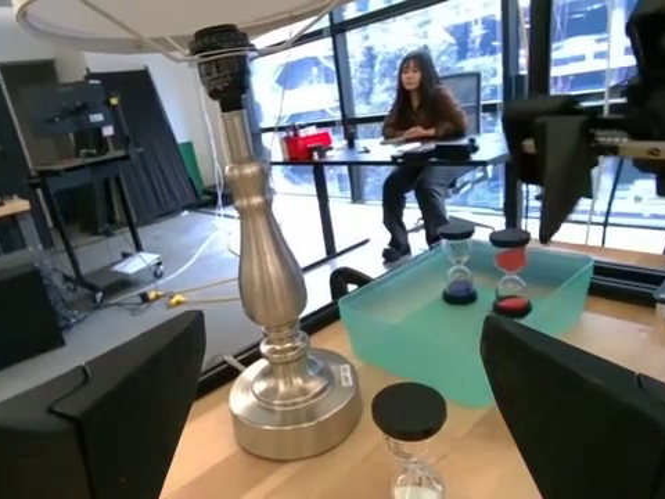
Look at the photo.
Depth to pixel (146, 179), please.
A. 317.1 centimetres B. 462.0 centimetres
B. 462.0 centimetres
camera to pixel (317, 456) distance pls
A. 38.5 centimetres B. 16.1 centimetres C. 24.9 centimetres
A. 38.5 centimetres
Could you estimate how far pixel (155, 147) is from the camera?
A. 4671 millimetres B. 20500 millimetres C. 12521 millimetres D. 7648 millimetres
A. 4671 millimetres
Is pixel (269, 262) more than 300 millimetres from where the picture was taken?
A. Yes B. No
A. Yes
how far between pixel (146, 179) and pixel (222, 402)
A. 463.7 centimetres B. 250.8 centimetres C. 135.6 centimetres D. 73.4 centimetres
A. 463.7 centimetres
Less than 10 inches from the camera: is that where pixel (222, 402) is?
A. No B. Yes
A. No
